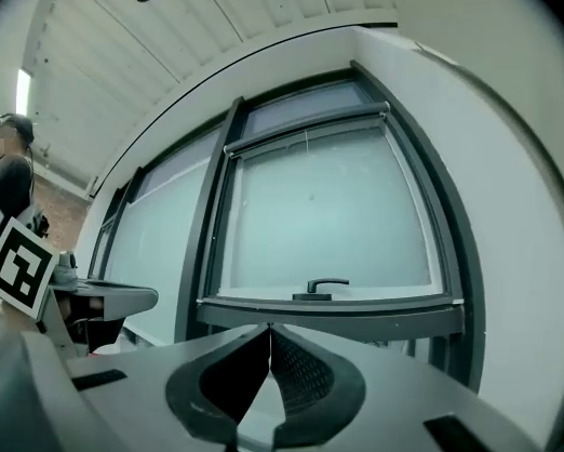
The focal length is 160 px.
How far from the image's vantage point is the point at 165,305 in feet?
2.195

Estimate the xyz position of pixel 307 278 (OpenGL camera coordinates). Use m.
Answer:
(0.085, -0.171, -0.517)

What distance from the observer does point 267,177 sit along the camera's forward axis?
0.775 meters

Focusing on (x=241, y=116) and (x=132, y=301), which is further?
(x=241, y=116)

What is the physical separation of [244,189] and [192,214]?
1.127 ft

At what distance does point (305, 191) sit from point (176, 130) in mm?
1624

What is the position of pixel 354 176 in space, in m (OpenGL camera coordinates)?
(0.286, 0.195, -0.613)

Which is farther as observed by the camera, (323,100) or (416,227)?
(323,100)

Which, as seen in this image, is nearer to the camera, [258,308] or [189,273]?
[258,308]

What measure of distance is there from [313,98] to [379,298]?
1287mm

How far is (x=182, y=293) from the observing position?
1.746 feet

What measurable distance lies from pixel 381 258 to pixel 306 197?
355 millimetres

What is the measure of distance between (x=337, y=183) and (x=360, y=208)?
0.458 ft

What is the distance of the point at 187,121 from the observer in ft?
4.348

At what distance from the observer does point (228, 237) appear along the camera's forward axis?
0.696 metres

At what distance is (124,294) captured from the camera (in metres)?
0.121

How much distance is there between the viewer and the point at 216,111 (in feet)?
4.199

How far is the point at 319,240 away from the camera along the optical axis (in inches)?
21.99

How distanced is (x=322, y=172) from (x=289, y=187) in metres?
0.155

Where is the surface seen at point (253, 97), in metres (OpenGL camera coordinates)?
(-0.218, 1.071, -1.176)

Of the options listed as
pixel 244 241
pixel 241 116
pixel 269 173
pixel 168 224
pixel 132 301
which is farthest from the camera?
pixel 241 116

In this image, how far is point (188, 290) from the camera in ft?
1.734

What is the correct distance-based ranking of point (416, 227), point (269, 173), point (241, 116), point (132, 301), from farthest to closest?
point (241, 116), point (269, 173), point (416, 227), point (132, 301)
